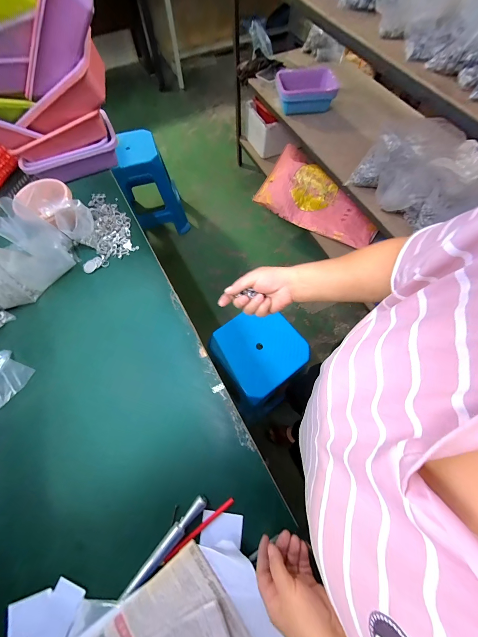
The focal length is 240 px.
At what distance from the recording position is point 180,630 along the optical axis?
342mm

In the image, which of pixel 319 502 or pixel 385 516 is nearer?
pixel 385 516

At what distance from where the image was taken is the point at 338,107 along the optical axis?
1.068m

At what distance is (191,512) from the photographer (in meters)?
0.462

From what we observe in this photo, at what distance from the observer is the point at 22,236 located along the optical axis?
23.22 inches

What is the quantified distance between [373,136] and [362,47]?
1.519 feet

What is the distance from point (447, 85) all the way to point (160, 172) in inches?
51.10

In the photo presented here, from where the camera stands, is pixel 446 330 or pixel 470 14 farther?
pixel 470 14

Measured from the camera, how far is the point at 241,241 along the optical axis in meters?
1.565

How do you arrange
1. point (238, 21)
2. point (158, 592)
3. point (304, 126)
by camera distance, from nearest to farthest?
point (158, 592), point (304, 126), point (238, 21)

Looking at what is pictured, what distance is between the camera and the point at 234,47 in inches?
74.03

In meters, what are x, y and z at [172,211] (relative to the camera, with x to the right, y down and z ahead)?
(-0.434, -0.699, 1.581)

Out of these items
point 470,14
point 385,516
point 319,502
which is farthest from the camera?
point 470,14

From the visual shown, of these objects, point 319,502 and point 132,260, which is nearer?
point 319,502

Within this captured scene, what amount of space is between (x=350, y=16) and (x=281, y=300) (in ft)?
3.044

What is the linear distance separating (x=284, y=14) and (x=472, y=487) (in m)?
2.757

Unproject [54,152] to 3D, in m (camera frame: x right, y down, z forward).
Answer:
(-0.581, -0.522, 0.763)

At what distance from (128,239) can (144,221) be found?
0.960 metres

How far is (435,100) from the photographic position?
577 millimetres

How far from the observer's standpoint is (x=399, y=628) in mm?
138

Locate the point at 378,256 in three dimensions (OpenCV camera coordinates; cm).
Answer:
(20.4, -9.0, 35.6)

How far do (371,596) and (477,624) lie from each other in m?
0.061

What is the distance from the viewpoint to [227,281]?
1.547 m
